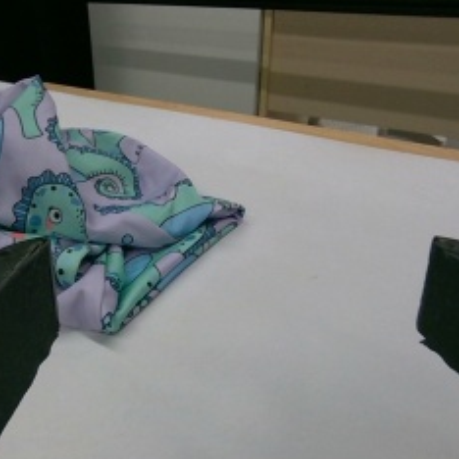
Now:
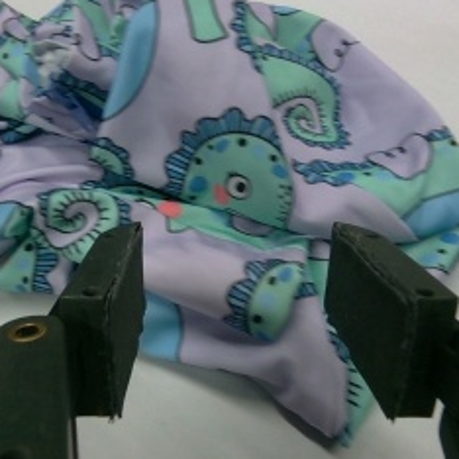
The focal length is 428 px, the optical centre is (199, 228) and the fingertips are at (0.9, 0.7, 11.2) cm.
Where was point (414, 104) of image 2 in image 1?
[174, 172]
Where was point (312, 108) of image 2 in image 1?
[117, 180]
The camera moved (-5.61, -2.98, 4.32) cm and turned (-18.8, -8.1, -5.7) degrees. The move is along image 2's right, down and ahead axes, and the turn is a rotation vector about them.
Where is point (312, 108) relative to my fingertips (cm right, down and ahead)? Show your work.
Same point in image 1: (117, 180)
Lens distortion: small
With the camera's turn undone = (117, 180) rotated by (18.8, 8.1, 5.7) degrees = (187, 23)
Parallax in x = 187 − 312 = -125 px
Pixels from centre = 187 − 199 = -12 px
Depth = (focal length × move right − pixels from centre × move ahead) / parallax = (428 × (-5.61) − (-12) × 4.32) / (-125) = (-2401.08 − (-51.84)) / (-125) = -2349.24 / (-125) = 18.8 cm
Right of the camera = (x − centre x) × depth / focal length = (312 − 199) × 18.8 / 428 = 5.0 cm
Down from the camera = (y − centre y) × depth / focal length = (108 − 228) × 18.8 / 428 = -5.3 cm
Offset = (right, down, depth) − fingertips = (5.0, -5.3, 18.8) − (0.9, 0.7, 11.2) = (4.1, -6.0, 7.6) cm
Between the fingers? no
